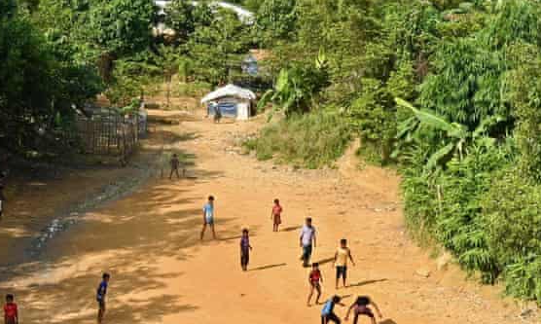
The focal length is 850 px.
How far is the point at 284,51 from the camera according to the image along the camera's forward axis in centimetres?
4042

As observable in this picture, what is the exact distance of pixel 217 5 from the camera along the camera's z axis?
2238 inches

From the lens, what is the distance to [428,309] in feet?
60.0

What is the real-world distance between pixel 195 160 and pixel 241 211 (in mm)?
8835

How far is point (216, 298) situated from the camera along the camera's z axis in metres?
18.8

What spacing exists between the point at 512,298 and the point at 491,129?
563 cm

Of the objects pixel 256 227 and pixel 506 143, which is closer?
pixel 506 143

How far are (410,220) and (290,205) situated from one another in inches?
196

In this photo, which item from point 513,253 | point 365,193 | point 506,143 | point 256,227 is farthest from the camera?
point 365,193

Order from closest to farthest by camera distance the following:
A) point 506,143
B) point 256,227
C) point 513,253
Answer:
point 513,253 → point 506,143 → point 256,227

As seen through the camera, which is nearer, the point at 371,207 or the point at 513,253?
the point at 513,253

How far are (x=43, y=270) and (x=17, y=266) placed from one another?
0.82m

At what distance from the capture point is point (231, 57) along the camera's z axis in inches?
1916

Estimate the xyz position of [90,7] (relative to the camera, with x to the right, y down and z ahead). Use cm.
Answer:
(-1132, -977, 5306)

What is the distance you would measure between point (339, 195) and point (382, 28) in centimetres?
667

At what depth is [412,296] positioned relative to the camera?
19122 millimetres

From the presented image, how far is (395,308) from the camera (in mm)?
18277

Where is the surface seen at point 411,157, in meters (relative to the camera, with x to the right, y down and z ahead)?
(4.16, -0.15, 25.67)

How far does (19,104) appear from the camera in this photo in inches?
1171

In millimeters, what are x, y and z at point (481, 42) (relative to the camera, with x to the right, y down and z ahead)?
(5737, -3274, 23693)

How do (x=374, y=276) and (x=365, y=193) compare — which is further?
(x=365, y=193)

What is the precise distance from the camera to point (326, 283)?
19.8 meters

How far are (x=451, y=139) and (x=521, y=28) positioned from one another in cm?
352
